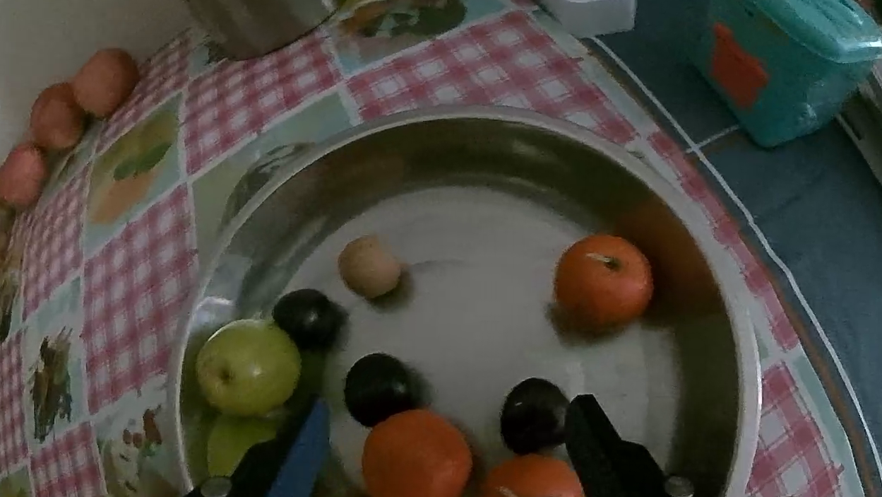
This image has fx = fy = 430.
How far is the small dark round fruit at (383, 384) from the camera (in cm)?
16.3
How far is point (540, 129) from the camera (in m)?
0.166
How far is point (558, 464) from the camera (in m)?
0.133
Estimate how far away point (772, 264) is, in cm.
15.7
